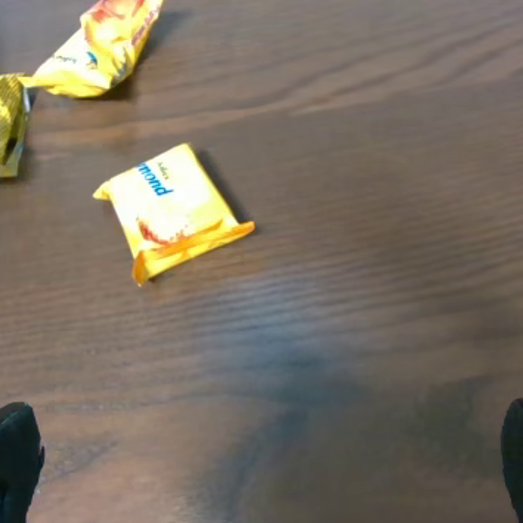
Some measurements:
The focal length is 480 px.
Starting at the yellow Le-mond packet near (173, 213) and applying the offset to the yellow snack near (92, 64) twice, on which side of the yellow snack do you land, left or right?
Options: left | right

left

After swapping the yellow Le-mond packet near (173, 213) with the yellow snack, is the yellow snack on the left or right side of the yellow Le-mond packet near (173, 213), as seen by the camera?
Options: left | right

right

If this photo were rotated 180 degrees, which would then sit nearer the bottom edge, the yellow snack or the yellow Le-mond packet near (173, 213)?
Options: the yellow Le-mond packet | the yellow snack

the yellow snack

